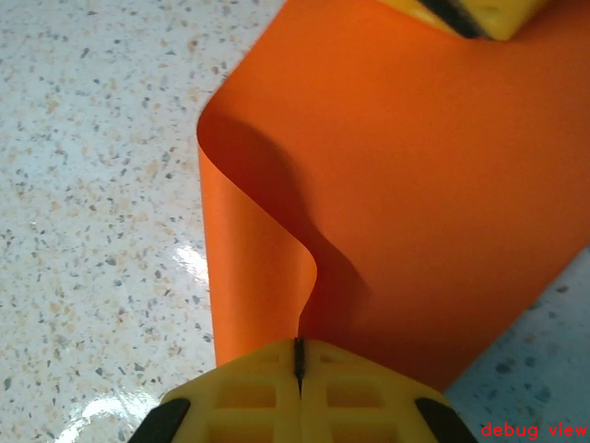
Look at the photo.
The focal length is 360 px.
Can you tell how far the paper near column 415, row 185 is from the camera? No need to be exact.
About 91 millimeters from the camera.
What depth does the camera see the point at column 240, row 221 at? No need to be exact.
Estimated at 104 millimeters.
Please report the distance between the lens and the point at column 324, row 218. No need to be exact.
It's 98 millimeters away.
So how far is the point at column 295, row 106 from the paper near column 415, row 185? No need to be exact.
~39 millimeters
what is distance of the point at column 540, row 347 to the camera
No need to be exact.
Around 84 millimeters.
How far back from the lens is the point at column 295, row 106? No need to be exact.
The depth is 101 millimeters.
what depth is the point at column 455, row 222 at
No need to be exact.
87 millimeters.
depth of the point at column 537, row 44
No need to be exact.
Approximately 82 millimeters.
